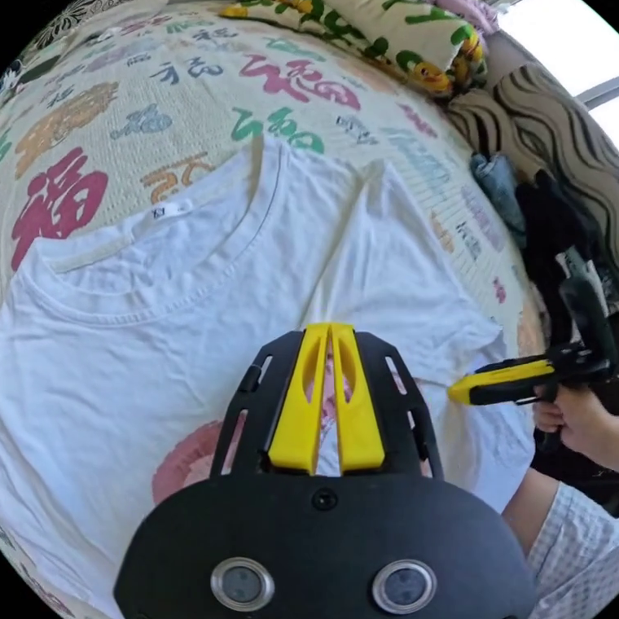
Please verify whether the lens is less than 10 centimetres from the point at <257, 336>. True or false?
False.
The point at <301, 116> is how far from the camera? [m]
About 0.256 metres.
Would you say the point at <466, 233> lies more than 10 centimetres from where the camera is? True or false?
True.
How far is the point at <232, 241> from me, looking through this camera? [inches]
About 7.2 inches.
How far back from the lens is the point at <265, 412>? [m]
About 0.074 metres.
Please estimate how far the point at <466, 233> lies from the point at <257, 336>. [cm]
About 39.3 centimetres.
